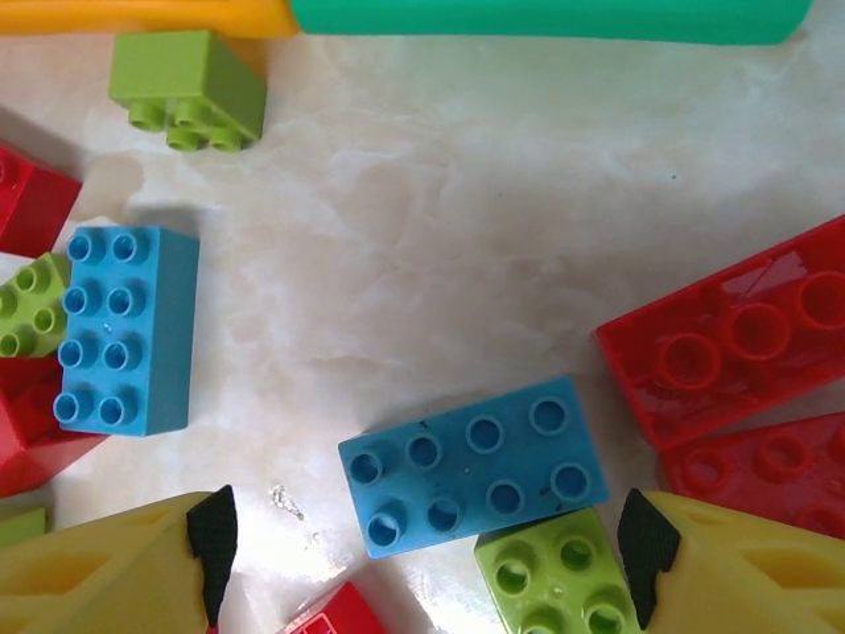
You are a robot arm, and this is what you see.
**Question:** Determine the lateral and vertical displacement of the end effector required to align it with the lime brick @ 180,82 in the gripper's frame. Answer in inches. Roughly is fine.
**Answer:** left 3 inches, up 3 inches

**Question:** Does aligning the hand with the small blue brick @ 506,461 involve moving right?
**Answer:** yes

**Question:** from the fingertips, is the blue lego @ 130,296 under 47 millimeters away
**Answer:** no

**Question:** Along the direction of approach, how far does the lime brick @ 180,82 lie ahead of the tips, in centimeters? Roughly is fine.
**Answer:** 9 centimeters

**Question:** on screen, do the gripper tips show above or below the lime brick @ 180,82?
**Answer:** below

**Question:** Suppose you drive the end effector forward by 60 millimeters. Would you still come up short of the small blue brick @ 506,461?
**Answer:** no

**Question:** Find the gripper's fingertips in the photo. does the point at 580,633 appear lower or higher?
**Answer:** lower

